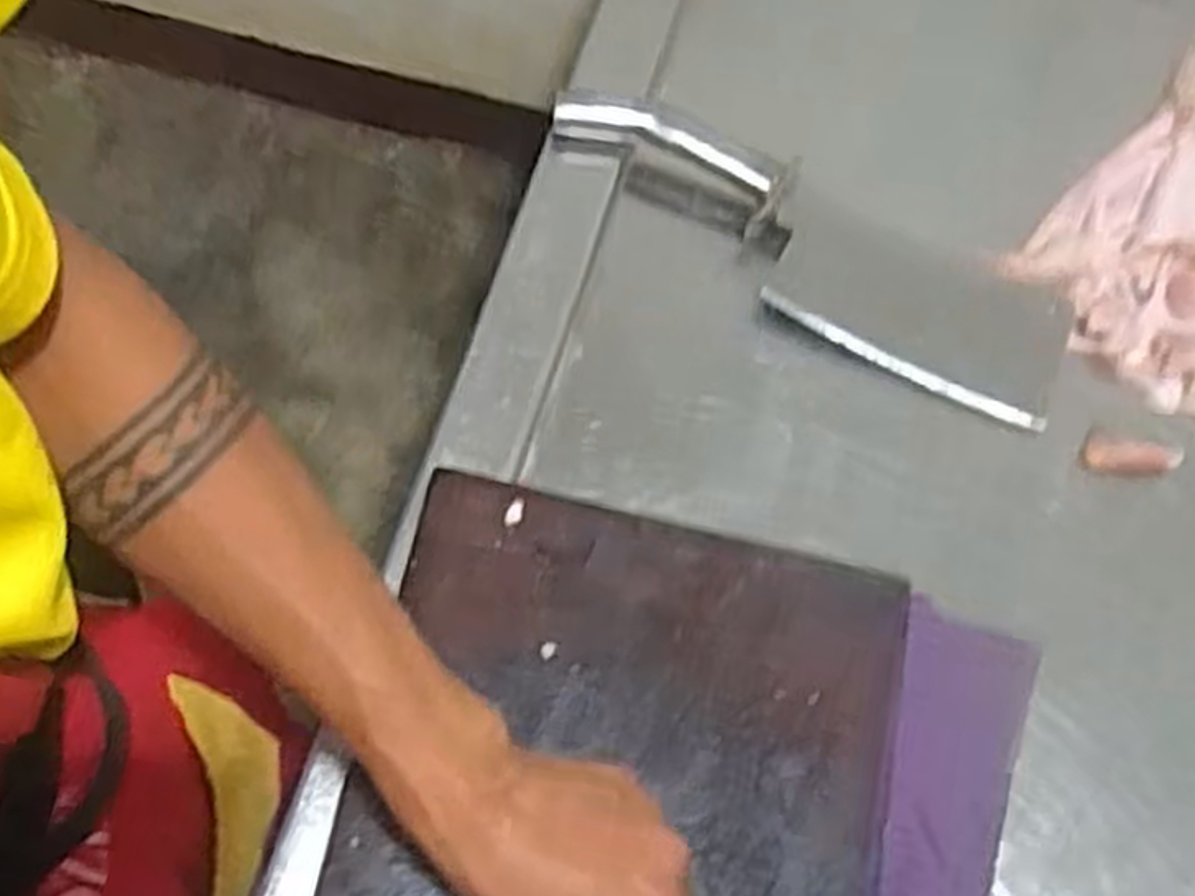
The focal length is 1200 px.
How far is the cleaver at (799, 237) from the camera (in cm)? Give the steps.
Edge pixels: (550, 137), (1061, 376)
Actual size ≈ 33.5 cm
Size in pixels = √((1061 − 550)² + (376 − 137)²) = 564 px
Distance = focal length × actual size ÷ size in pixels = 1200 × 33.5 ÷ 564 = 71.3 cm
